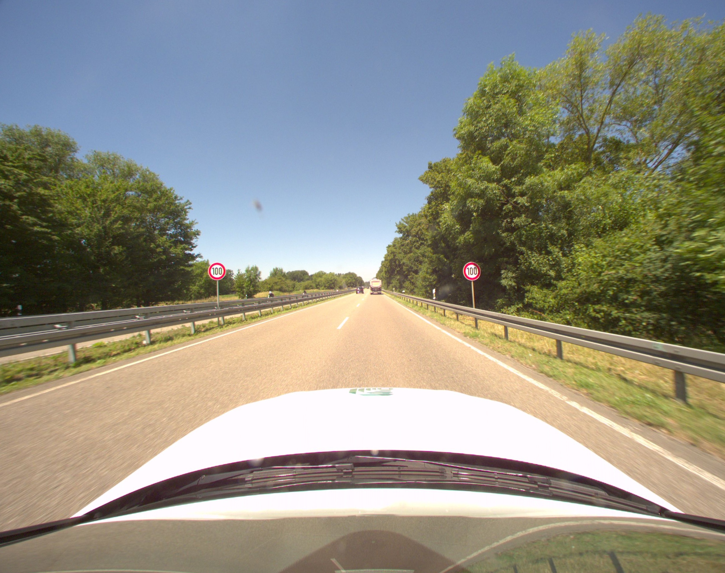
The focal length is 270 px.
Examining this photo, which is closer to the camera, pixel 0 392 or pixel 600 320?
pixel 0 392

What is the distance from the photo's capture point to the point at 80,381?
455 centimetres

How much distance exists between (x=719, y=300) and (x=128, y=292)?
34.8 m

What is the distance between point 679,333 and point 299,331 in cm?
929

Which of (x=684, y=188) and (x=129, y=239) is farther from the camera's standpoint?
(x=129, y=239)

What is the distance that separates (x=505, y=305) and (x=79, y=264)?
3445cm

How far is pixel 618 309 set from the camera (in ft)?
19.1

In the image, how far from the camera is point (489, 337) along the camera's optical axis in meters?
7.28

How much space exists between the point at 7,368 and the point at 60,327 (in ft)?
3.36

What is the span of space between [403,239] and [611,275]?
4207 cm

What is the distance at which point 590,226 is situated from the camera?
9728 millimetres

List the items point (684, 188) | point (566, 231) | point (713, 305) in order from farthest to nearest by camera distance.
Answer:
point (566, 231), point (684, 188), point (713, 305)

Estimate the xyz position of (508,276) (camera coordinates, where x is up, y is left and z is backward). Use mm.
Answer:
(347, -5652, -10865)

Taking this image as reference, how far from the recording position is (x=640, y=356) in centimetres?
369

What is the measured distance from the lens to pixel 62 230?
738 inches

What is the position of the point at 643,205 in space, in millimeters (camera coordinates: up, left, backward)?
(1692, -5979, -5878)

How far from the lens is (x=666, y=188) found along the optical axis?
18.8ft

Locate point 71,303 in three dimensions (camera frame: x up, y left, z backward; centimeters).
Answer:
(-149, 2373, -2174)

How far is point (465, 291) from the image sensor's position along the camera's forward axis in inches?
621

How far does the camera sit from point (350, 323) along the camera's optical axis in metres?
11.6

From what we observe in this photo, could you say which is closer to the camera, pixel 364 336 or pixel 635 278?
pixel 635 278

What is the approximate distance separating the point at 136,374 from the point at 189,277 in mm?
29994

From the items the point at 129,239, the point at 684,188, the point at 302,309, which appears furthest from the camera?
the point at 129,239
